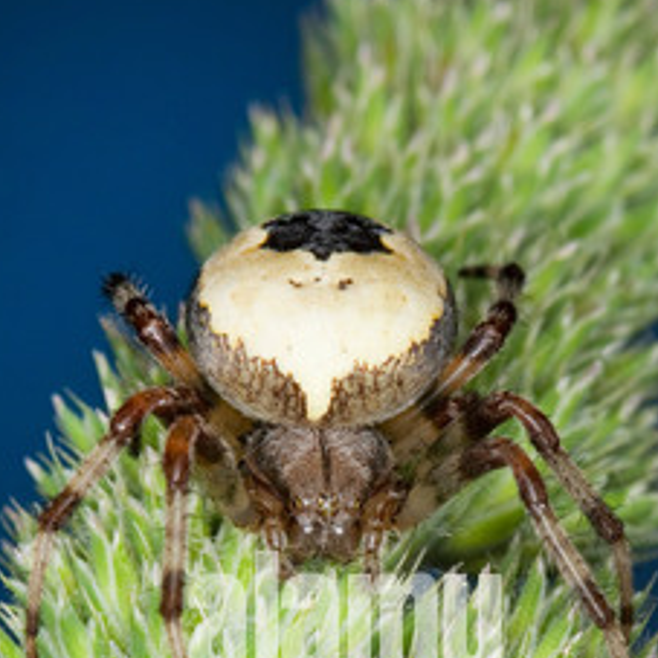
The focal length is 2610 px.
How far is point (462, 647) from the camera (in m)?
0.077
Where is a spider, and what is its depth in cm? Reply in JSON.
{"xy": [334, 418], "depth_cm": 9.0}
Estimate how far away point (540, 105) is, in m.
0.102
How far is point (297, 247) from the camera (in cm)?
8.8
